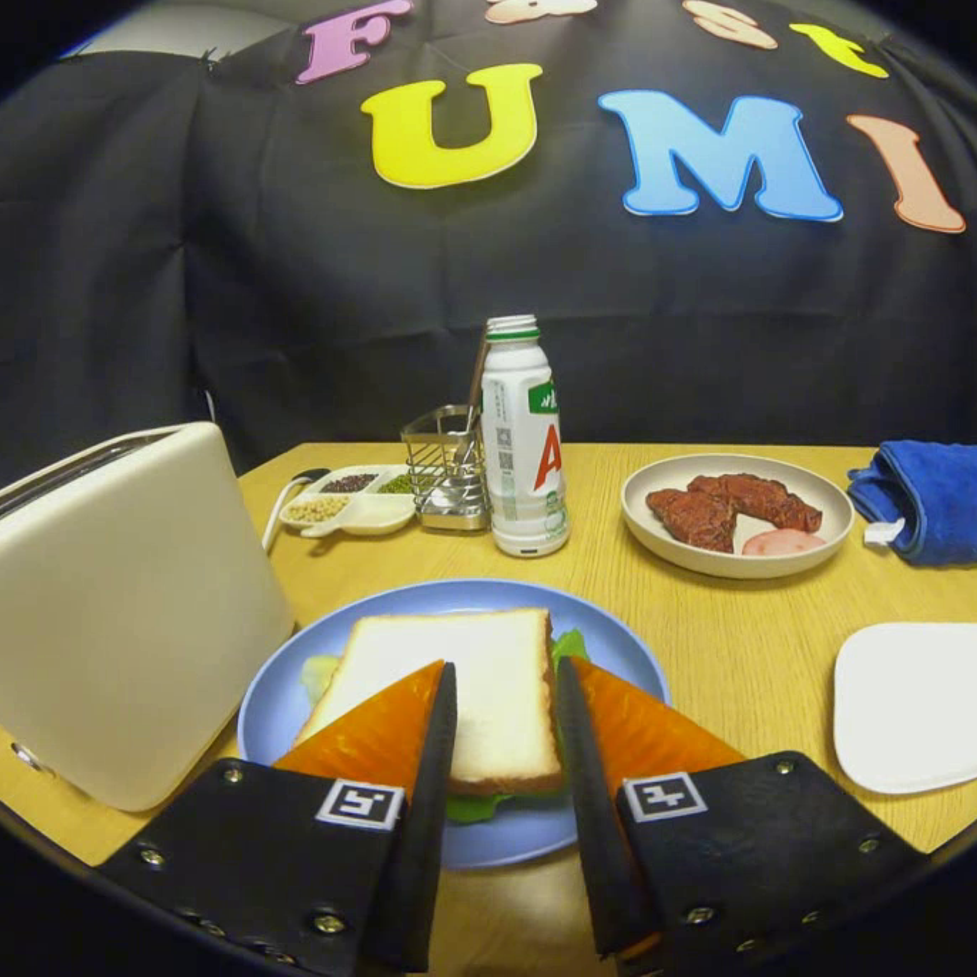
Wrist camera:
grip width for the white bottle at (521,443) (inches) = 2
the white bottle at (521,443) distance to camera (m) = 0.32
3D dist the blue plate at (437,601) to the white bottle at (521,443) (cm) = 13
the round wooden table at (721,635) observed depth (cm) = 24
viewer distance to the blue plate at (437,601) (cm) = 27
